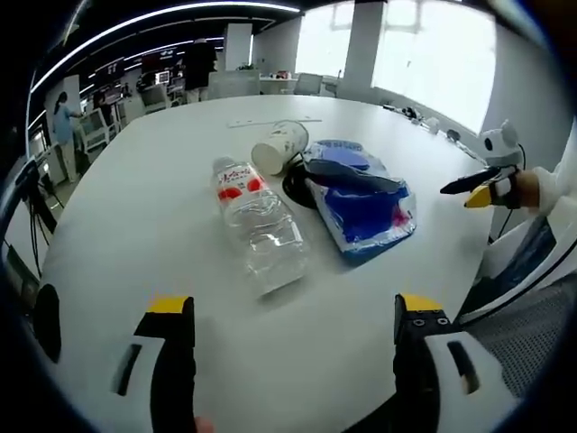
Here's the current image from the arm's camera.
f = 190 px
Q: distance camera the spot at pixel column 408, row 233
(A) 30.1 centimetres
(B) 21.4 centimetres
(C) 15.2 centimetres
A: B
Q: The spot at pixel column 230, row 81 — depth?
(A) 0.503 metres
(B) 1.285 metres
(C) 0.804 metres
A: B
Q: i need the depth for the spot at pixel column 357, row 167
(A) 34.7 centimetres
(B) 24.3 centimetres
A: B
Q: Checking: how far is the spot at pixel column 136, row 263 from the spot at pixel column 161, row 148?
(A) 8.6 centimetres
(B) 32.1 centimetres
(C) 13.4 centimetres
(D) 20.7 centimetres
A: B
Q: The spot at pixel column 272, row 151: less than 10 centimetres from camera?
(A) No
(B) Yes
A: A
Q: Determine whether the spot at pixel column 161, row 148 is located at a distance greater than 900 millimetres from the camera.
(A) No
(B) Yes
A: A
